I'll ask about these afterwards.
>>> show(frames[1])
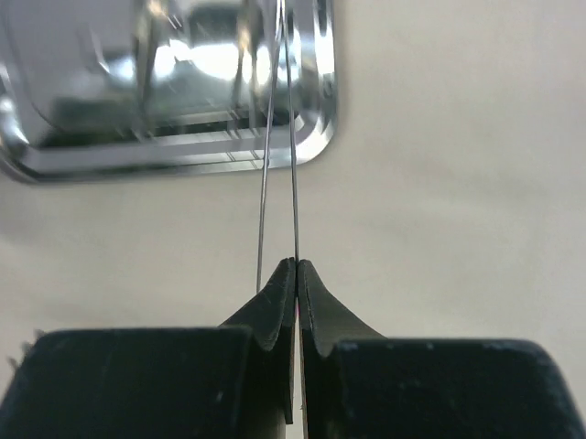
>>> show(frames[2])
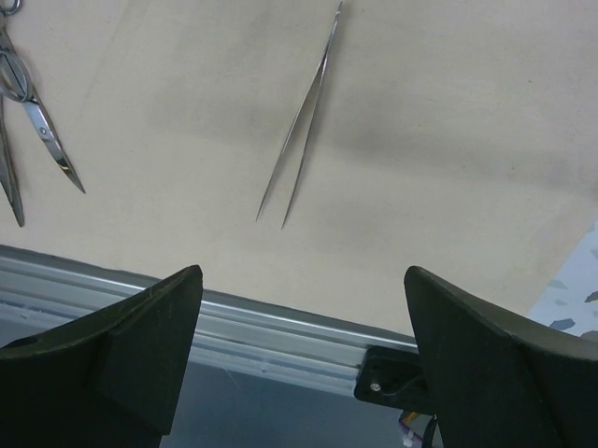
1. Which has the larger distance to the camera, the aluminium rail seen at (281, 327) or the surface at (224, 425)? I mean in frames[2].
the surface at (224, 425)
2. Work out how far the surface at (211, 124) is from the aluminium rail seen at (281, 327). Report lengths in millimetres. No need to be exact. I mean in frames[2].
176 mm
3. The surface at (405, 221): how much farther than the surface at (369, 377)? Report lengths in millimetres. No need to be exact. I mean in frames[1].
200 mm
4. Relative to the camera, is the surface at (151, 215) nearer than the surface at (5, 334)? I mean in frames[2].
yes
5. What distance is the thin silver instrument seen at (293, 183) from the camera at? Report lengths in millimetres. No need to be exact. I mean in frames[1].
230 mm
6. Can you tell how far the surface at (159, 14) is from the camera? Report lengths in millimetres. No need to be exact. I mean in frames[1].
209 mm
